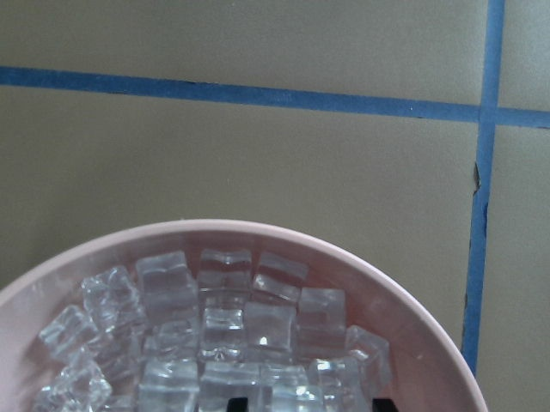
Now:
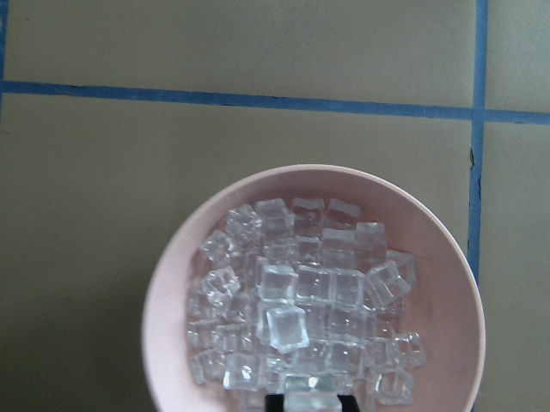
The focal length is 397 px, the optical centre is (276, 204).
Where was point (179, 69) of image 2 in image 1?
[41, 35]
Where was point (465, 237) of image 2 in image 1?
[462, 290]
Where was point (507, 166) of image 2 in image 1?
[525, 189]
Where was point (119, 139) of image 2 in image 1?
out of view
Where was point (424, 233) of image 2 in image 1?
[406, 325]
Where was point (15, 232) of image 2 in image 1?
out of view
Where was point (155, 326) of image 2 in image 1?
out of view
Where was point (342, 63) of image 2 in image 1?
[292, 34]
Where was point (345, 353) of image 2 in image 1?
out of view
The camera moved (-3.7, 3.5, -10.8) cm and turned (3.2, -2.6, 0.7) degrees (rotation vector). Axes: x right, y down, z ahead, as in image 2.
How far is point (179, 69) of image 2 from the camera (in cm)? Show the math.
Same point in image 1: (41, 35)
Lens distortion: small
Corrected for the turn = (41, 35) rotated by (-3.2, 2.6, -0.7) degrees = (68, 67)
Parallax in x = 68 - 179 = -111 px
Pixels from centre = 68 - 276 = -208 px
Depth = (focal length × move right - pixels from centre × move ahead) / parallax = (397 × (-3.7) - (-208) × (-10.8)) / (-111) = (-1468.9 - 2246.4) / (-111) = -3715.3 / (-111) = 33.5 cm
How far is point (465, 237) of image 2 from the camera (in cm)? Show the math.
Same point in image 1: (462, 290)
Lens distortion: small
Corrected for the turn = (462, 290) rotated by (-3.2, 2.6, -0.7) degrees = (488, 313)
Parallax in y = 313 - 237 = 76 px
Pixels from centre = 313 - 204 = 109 px
Depth = (focal length × move down - pixels from centre × move ahead) / parallax = (397 × 3.5 - 109 × (-10.8)) / 76 = (1389.5 - (-1177.2)) / 76 = 2566.7 / 76 = 33.8 cm
